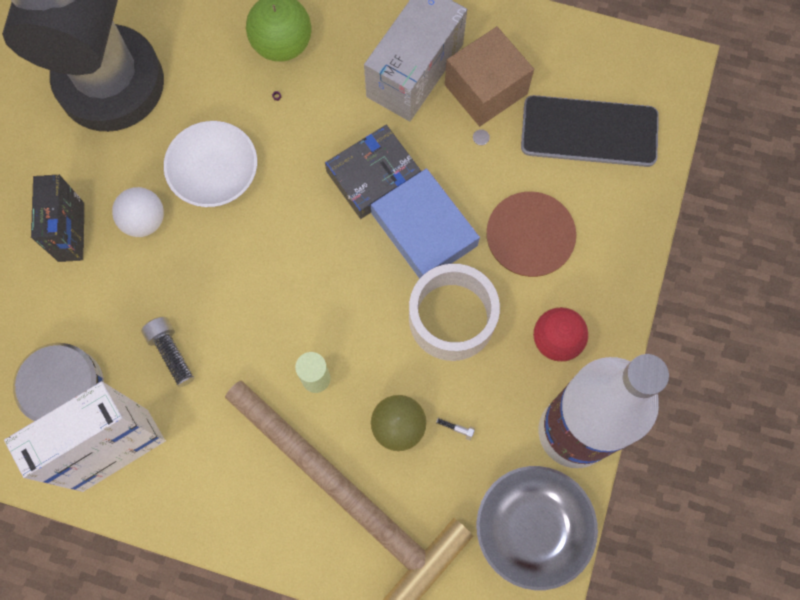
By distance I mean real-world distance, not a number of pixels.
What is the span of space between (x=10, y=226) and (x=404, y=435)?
50.0 centimetres

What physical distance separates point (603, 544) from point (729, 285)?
0.600 meters

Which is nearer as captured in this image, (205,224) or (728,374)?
(205,224)

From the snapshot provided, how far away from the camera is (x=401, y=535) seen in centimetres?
92.4

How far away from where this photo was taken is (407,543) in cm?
92.1

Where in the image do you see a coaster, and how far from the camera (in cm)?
(531, 234), 103.1 cm

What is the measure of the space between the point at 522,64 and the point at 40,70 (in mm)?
557

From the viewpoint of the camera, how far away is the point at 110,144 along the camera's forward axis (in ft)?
3.497

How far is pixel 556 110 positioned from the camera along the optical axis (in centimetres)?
106.8

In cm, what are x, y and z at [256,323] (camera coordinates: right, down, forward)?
(-15.4, 2.5, 100.8)

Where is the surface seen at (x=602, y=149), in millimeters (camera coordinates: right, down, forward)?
(228, -169, 1054)

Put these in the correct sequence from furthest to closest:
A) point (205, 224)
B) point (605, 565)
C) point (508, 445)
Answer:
1. point (605, 565)
2. point (205, 224)
3. point (508, 445)

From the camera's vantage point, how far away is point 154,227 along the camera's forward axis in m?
1.008

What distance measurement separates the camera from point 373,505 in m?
0.935

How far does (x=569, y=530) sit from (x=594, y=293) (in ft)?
0.831

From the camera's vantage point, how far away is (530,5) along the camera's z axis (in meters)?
1.115

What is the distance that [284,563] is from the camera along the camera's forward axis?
0.940m

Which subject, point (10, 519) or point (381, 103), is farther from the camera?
point (10, 519)
